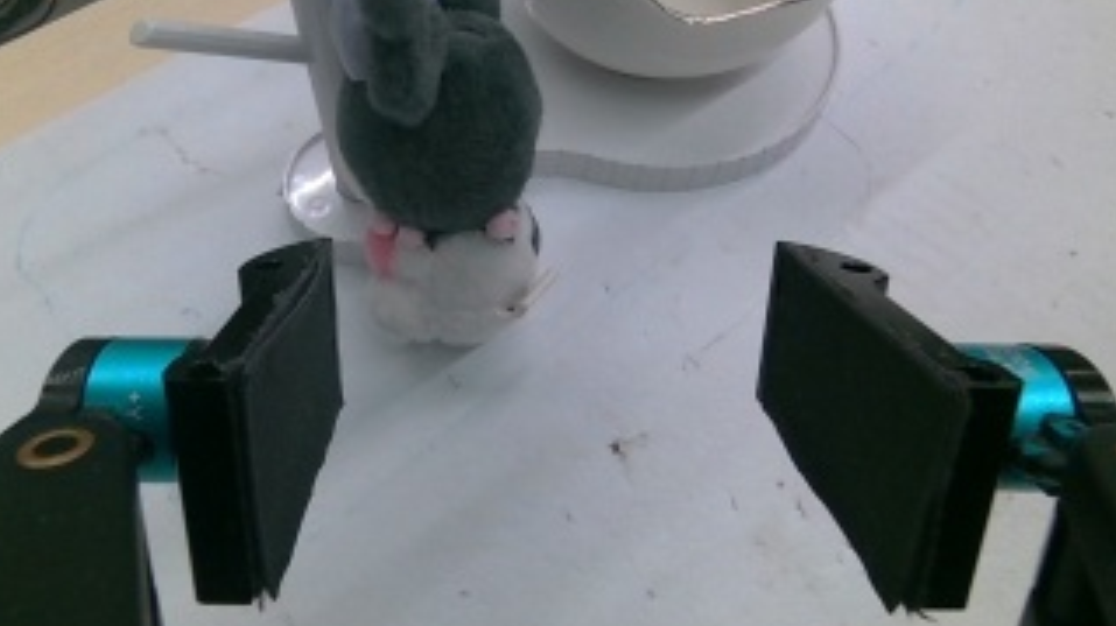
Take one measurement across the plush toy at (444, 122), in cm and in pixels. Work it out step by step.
True span ≈ 5.5 cm
Endpoints: (340, 145), (538, 103)
Span in the image = √((538 − 340)² + (145 − 103)²) = 202 px
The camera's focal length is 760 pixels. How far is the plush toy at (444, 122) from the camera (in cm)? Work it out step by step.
Distance = focal length × true span / span in the image = 760 × 5.5 / 202 = 20.7 cm
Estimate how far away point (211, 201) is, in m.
0.290
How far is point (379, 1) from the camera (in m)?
0.163
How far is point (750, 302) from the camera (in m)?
0.270
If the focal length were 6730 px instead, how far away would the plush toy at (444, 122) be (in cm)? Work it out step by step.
Distance = focal length × true span / span in the image = 6730 × 5.5 / 202 = 183.2 cm
